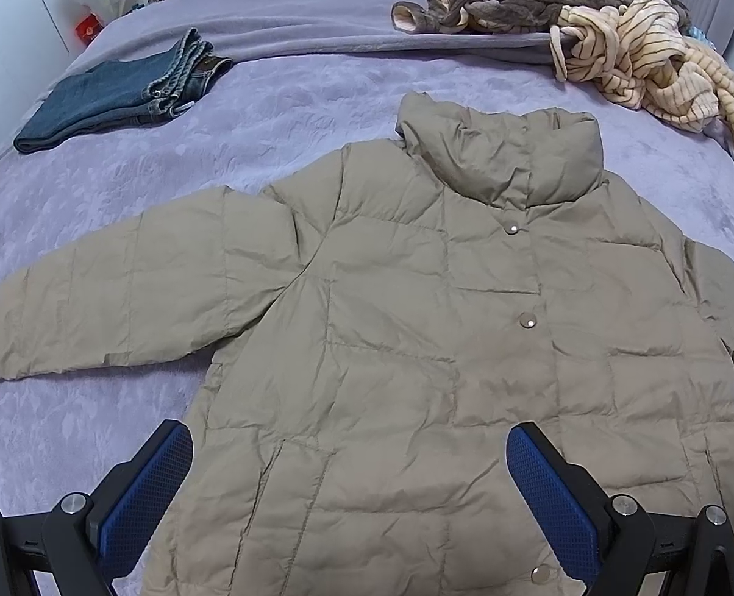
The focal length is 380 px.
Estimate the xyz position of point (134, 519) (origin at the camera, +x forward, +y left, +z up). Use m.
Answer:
(0.065, 0.055, -0.052)

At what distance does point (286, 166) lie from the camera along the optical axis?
40.9 cm

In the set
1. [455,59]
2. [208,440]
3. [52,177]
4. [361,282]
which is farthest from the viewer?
[455,59]

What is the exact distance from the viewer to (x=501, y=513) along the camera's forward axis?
0.217 m

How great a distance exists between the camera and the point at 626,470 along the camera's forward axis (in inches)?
8.74

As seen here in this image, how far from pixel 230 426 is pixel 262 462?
0.125 ft

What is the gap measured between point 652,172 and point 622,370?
0.347 metres

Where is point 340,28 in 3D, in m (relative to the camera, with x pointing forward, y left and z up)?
(0.552, 0.040, 0.485)

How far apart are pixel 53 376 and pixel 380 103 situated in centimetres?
52.1

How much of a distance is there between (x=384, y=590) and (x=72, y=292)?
0.402 m

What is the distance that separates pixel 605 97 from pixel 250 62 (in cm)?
65.0

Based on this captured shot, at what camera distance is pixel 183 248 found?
0.319m

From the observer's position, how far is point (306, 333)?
0.293 metres

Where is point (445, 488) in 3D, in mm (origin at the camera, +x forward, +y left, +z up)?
(227, -54, -127)

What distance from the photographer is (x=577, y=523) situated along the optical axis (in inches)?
2.53

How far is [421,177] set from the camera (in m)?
0.359

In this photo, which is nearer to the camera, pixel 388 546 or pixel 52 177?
pixel 388 546

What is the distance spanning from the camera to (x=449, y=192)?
1.204ft

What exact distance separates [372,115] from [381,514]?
17.48 inches

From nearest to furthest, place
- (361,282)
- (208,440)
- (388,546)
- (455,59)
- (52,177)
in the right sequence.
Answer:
(388,546)
(208,440)
(361,282)
(52,177)
(455,59)

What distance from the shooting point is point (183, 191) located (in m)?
0.386

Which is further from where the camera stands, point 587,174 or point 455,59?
point 455,59

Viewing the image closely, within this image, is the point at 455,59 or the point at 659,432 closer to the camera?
the point at 659,432
